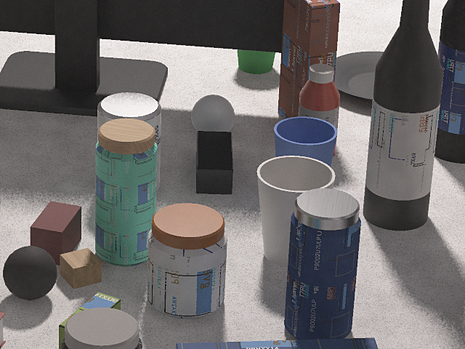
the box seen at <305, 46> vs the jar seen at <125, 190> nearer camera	The jar.
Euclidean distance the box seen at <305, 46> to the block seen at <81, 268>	1.5 feet.
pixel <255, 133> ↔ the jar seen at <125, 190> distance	1.3 feet.
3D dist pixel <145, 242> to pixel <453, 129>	1.5 feet.
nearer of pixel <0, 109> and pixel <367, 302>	Pixel <367, 302>.
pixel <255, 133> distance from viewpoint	7.1 feet.
